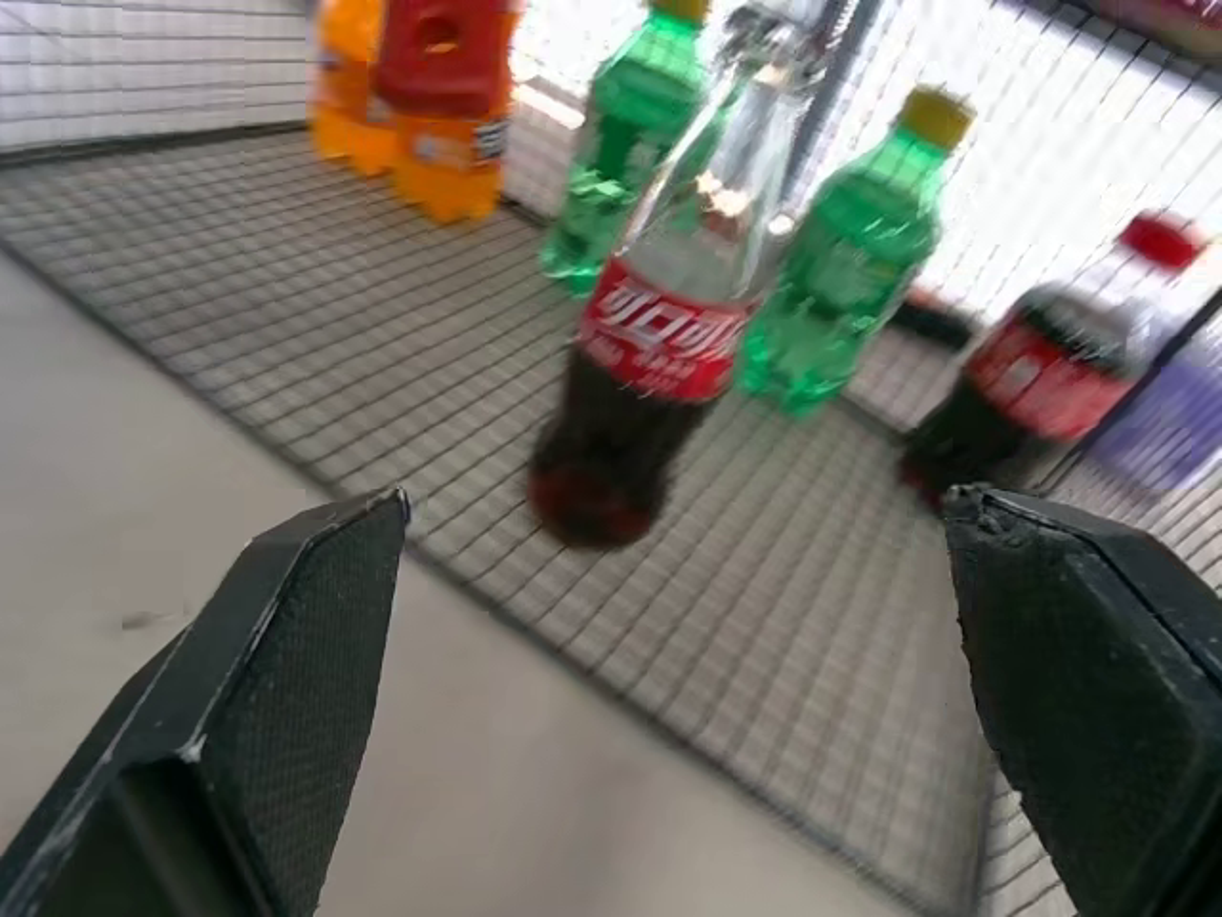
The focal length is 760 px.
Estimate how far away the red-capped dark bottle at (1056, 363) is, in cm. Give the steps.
True size ≈ 5.8 cm
Edge pixels: (1005, 318), (1109, 410)
Size in pixels = √((1109 - 1005)² + (410 - 318)²) = 139 px
Depth = focal length × true size / size in pixels = 760 × 5.8 / 139 = 31.7 cm
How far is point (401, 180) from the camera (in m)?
0.413
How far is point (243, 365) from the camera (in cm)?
28.9
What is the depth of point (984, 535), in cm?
8.9
